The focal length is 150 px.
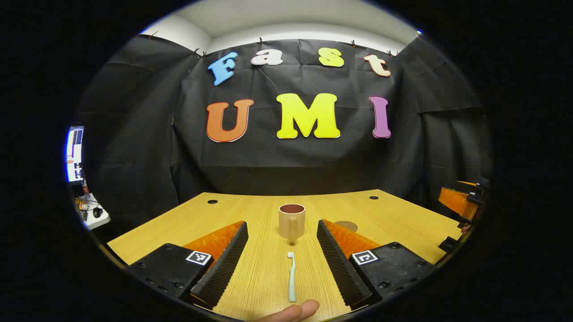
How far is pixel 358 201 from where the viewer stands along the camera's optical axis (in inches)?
22.49

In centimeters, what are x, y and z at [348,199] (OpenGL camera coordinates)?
(30.2, -18.6, -61.4)

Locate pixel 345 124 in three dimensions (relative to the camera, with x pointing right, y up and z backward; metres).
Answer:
(0.335, 0.248, -0.710)

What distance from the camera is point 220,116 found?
0.706 m

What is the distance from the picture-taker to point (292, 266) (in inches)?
8.84

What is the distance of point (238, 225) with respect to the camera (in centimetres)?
12.5

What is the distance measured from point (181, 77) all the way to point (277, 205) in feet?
3.709

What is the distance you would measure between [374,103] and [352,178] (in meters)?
0.557

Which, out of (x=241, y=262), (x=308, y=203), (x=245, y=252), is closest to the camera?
(x=241, y=262)

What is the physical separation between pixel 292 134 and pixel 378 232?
0.620 meters

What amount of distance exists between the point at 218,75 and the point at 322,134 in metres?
0.785

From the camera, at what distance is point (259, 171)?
2.367ft

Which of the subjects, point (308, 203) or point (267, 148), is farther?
point (267, 148)

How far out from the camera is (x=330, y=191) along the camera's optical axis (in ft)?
2.450

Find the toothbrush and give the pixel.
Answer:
(291, 277)

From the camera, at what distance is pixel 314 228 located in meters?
0.388

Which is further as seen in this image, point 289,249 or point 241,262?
point 289,249

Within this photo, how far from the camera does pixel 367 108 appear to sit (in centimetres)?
70.1
